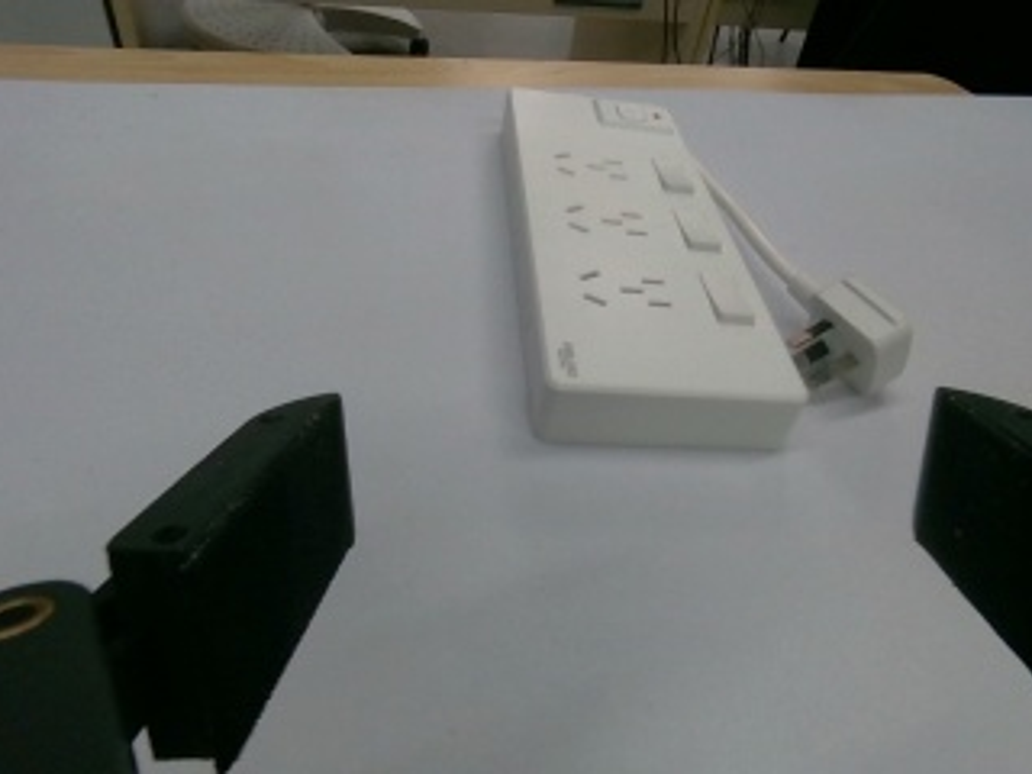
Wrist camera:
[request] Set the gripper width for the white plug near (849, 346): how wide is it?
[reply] 3.5 cm.
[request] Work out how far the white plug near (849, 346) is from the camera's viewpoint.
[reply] 25.1 cm.
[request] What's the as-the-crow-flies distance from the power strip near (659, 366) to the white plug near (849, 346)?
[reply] 8.0 cm.
